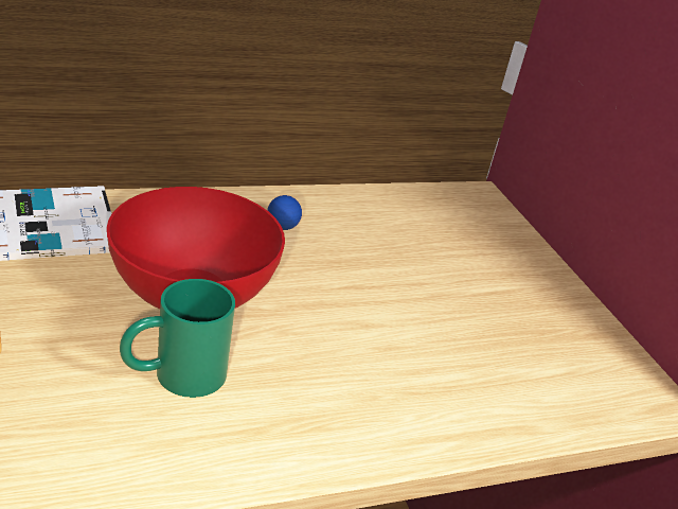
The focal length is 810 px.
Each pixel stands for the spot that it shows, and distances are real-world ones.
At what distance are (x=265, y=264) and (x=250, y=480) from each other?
26.5cm

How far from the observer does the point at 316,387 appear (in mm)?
782

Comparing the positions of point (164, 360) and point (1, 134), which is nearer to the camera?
point (164, 360)

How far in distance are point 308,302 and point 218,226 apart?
135 mm

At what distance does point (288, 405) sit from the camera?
756mm

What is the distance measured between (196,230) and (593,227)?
0.48m

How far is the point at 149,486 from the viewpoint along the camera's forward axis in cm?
65.5

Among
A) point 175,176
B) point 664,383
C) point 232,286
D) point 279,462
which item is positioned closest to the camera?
point 279,462

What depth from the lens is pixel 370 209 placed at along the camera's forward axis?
1.08m

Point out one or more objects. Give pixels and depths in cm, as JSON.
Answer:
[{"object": "mug", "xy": [185, 341], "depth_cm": 70.7}, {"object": "ball", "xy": [286, 211], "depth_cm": 97.5}, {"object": "bowl", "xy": [194, 241], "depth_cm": 91.3}]

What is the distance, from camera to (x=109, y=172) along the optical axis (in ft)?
7.79

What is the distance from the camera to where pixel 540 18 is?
107.4cm

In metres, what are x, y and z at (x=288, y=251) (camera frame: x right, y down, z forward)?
(-0.060, -0.003, 0.966)

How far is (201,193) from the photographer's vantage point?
904 millimetres

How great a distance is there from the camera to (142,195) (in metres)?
0.87

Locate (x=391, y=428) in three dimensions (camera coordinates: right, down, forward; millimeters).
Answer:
(49, 162, 753)

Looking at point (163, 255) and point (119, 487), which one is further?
point (163, 255)

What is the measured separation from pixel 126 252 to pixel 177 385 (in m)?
0.18
